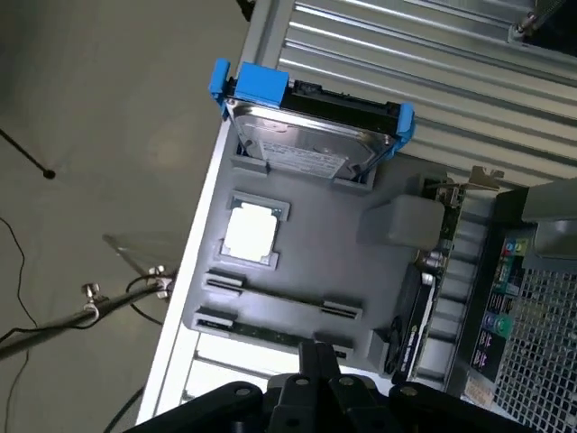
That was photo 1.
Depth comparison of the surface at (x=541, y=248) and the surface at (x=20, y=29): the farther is the surface at (x=20, y=29).
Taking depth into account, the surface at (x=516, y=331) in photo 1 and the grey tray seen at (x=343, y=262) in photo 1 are 151 millimeters apart.
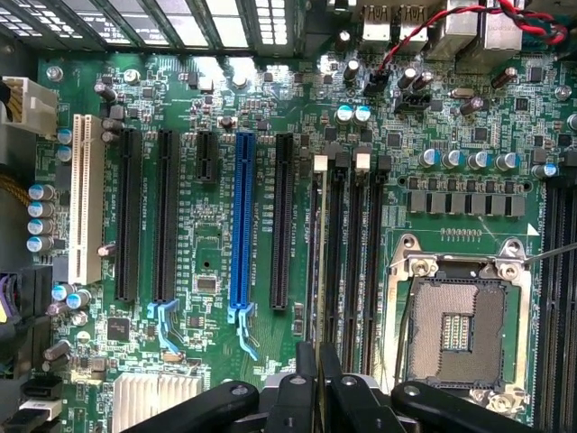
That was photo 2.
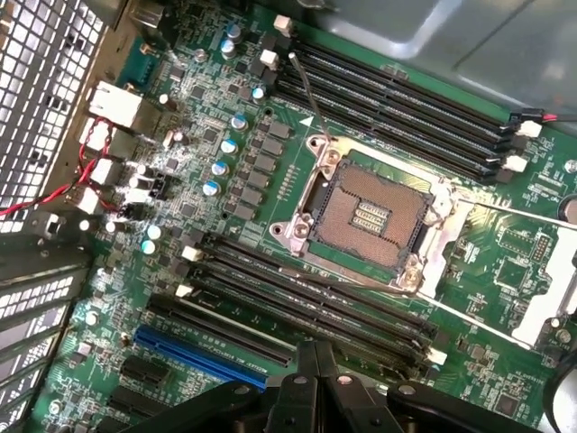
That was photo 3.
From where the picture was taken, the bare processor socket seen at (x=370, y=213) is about 211 millimeters away.
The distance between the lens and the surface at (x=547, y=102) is 189 millimeters.
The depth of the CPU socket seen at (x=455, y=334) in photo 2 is 188 millimeters.
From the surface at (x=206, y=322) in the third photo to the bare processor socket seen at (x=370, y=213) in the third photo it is 114 millimeters.
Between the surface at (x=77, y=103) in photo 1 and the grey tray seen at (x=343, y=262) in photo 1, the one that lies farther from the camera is the surface at (x=77, y=103) in photo 1.
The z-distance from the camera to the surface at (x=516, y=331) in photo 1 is 282 millimeters.
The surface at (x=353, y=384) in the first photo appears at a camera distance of 106 millimeters.
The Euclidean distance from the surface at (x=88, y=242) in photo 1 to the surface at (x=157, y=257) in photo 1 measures 241 millimeters.
